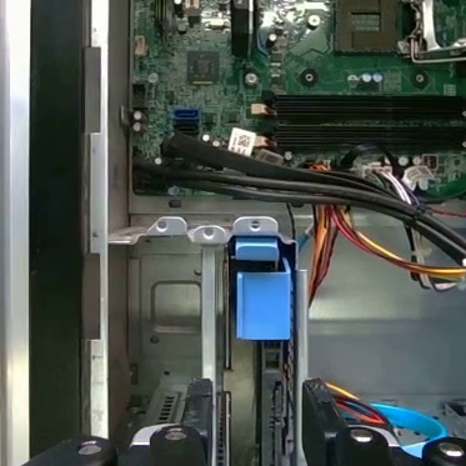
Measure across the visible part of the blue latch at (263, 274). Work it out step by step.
Actual span: about 4.0 cm
Opposite edges: (263, 237), (265, 340)
Span in the image = sqrt((265 - 263)^2 + (340 - 237)^2) = 103 px
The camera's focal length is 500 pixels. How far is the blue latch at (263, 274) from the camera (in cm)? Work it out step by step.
Distance = focal length * actual span / span in the image = 500 * 4.0 / 103 = 19.4 cm
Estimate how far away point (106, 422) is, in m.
0.18
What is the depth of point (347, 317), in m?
0.35
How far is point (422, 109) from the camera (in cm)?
32.6
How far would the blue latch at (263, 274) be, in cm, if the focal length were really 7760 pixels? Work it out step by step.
Distance = focal length * actual span / span in the image = 7760 * 4.0 / 103 = 301.4 cm
